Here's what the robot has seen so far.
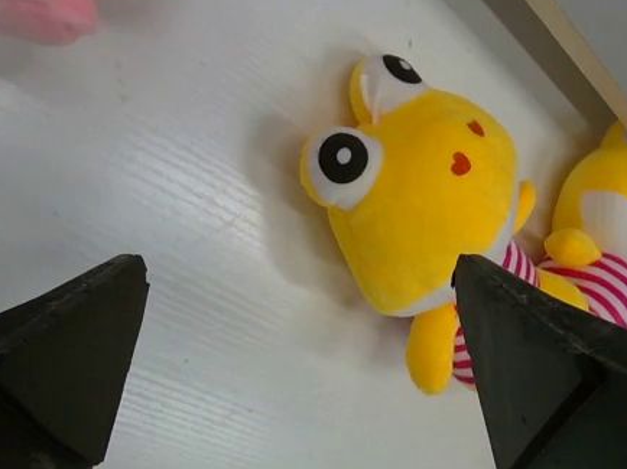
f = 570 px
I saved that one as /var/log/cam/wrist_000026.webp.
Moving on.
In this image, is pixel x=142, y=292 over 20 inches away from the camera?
Nope.
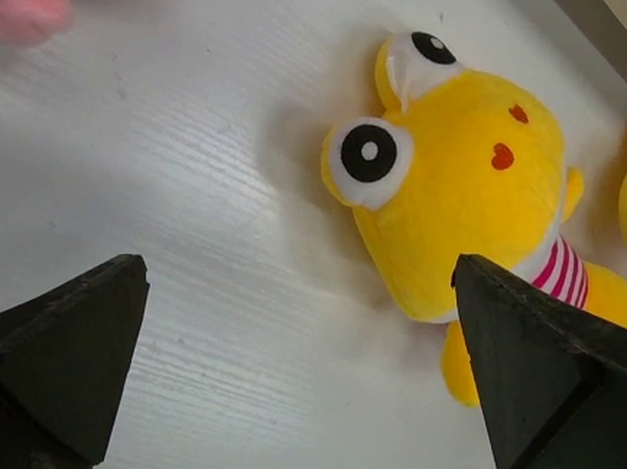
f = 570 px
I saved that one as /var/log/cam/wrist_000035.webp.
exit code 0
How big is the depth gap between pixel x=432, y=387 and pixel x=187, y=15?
The depth of pixel x=432, y=387 exceeds that of pixel x=187, y=15 by 4.8 inches.
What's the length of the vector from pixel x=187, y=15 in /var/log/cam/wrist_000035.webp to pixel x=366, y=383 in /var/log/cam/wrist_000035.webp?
The Euclidean distance from pixel x=187, y=15 in /var/log/cam/wrist_000035.webp to pixel x=366, y=383 in /var/log/cam/wrist_000035.webp measures 8.1 inches.
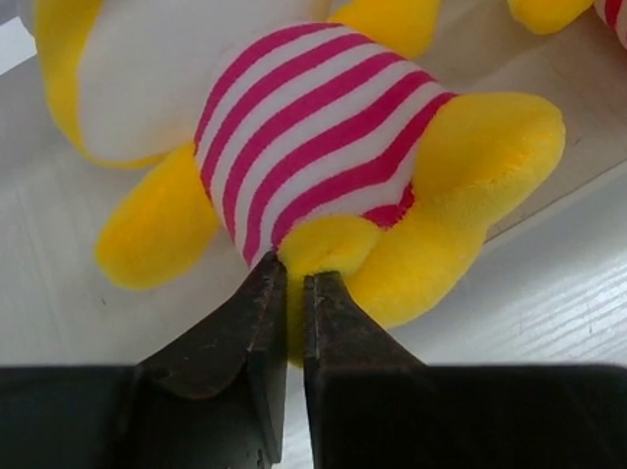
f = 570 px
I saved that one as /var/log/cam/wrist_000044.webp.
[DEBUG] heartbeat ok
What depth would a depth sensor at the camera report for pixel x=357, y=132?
Judging by eye, pixel x=357, y=132 is 5.7 inches from the camera.
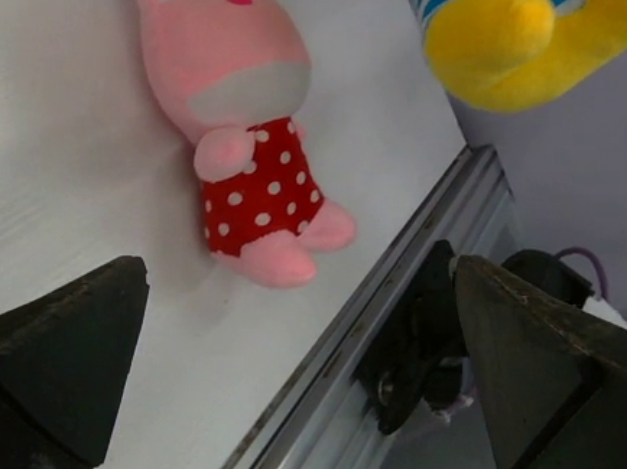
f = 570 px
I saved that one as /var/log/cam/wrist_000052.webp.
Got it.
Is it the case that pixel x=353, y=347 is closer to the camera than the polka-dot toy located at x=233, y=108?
Nope.
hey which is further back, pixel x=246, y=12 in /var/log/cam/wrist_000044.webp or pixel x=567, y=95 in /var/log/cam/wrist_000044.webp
Comparing pixel x=246, y=12 in /var/log/cam/wrist_000044.webp with pixel x=567, y=95 in /var/log/cam/wrist_000044.webp, the object at greater depth is pixel x=567, y=95 in /var/log/cam/wrist_000044.webp.
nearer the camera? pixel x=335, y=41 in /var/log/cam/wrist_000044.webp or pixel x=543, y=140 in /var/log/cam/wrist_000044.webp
Between pixel x=335, y=41 in /var/log/cam/wrist_000044.webp and pixel x=543, y=140 in /var/log/cam/wrist_000044.webp, the one more in the foreground is pixel x=543, y=140 in /var/log/cam/wrist_000044.webp.
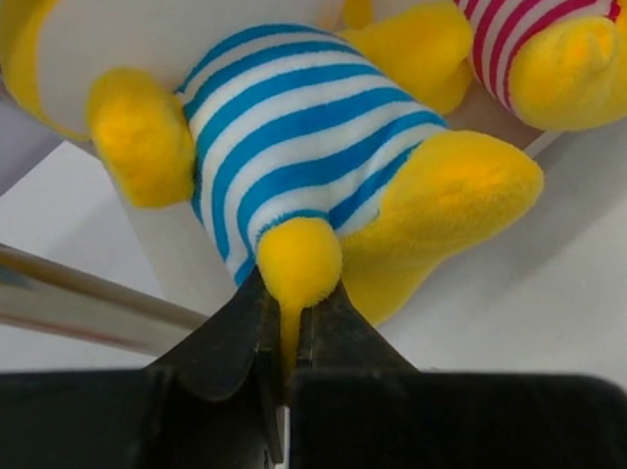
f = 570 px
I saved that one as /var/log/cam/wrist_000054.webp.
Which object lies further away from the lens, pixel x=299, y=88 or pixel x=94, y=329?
Ranking pixel x=299, y=88 and pixel x=94, y=329 by depth, the farther comes out as pixel x=94, y=329.
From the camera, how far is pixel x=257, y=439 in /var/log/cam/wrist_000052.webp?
The distance between the lens and pixel x=257, y=439 in /var/log/cam/wrist_000052.webp is 15.1 inches.
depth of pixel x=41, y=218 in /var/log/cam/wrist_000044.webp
Pixel x=41, y=218 in /var/log/cam/wrist_000044.webp is at a depth of 9.7 inches.
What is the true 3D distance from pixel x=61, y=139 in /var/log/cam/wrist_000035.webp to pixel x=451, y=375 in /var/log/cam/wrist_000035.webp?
distance from pixel x=61, y=139 in /var/log/cam/wrist_000035.webp to pixel x=451, y=375 in /var/log/cam/wrist_000035.webp is roughly 7.8 inches
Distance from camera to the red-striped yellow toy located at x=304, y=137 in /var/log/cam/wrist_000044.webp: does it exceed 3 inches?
Yep.
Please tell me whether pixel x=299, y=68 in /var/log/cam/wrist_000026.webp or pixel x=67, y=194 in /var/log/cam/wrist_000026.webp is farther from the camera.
Of pixel x=299, y=68 in /var/log/cam/wrist_000026.webp and pixel x=67, y=194 in /var/log/cam/wrist_000026.webp, the one with the larger depth is pixel x=299, y=68 in /var/log/cam/wrist_000026.webp.
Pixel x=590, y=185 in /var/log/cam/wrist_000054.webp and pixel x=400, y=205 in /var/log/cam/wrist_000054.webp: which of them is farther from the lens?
When pixel x=590, y=185 in /var/log/cam/wrist_000054.webp and pixel x=400, y=205 in /var/log/cam/wrist_000054.webp are compared by camera distance, the farther is pixel x=590, y=185 in /var/log/cam/wrist_000054.webp.
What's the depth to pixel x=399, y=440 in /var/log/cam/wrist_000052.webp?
Along the camera's viewing axis, pixel x=399, y=440 in /var/log/cam/wrist_000052.webp is 19.9 inches out.
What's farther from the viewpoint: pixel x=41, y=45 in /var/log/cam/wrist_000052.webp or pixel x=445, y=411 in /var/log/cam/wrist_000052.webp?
For pixel x=41, y=45 in /var/log/cam/wrist_000052.webp versus pixel x=445, y=411 in /var/log/cam/wrist_000052.webp, the deeper object is pixel x=445, y=411 in /var/log/cam/wrist_000052.webp.
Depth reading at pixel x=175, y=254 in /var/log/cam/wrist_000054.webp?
Measured from the camera, pixel x=175, y=254 in /var/log/cam/wrist_000054.webp is 13.2 inches away.
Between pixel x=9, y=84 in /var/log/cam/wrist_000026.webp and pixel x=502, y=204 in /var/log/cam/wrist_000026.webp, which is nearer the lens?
Of pixel x=502, y=204 in /var/log/cam/wrist_000026.webp and pixel x=9, y=84 in /var/log/cam/wrist_000026.webp, the camera is closer to pixel x=9, y=84 in /var/log/cam/wrist_000026.webp.
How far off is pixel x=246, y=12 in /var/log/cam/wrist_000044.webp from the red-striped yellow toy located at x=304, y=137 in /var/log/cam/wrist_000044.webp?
The estimated distance from pixel x=246, y=12 in /var/log/cam/wrist_000044.webp to the red-striped yellow toy located at x=304, y=137 in /var/log/cam/wrist_000044.webp is 1.9 inches.
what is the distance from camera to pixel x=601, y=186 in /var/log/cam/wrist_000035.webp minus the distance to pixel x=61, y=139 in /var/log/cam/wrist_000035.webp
The depth gap between pixel x=61, y=139 in /var/log/cam/wrist_000035.webp and the farther pixel x=601, y=186 in /var/log/cam/wrist_000035.webp is 7.6 inches.
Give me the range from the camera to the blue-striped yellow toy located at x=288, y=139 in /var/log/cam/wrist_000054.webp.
Relative to the camera, the blue-striped yellow toy located at x=288, y=139 in /var/log/cam/wrist_000054.webp sits at a depth of 5.1 inches.
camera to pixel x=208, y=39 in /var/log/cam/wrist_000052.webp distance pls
Seen from the camera, pixel x=208, y=39 in /var/log/cam/wrist_000052.webp lies at a depth of 11.5 inches.
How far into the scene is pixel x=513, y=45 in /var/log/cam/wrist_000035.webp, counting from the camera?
Pixel x=513, y=45 in /var/log/cam/wrist_000035.webp lies at roughly 12.7 inches from the camera.
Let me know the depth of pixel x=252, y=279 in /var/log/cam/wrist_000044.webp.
Seen from the camera, pixel x=252, y=279 in /var/log/cam/wrist_000044.webp lies at a depth of 4.8 inches.
